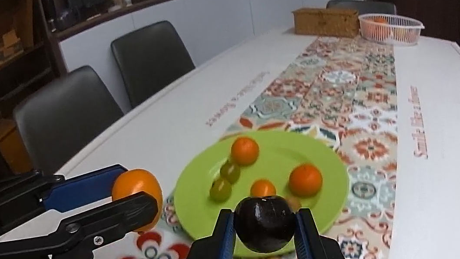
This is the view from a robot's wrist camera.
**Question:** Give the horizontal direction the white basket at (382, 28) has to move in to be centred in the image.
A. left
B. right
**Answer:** A

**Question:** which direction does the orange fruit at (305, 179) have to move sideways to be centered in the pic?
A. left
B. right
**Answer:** A

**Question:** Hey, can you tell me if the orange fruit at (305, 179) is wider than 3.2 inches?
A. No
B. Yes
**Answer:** A

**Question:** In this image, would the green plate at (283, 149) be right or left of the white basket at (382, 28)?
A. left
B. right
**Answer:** A

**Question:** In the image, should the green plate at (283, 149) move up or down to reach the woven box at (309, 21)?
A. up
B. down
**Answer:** A

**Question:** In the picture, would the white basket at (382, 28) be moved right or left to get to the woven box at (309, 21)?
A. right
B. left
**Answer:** B

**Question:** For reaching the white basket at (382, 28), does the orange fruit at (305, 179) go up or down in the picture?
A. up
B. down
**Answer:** A

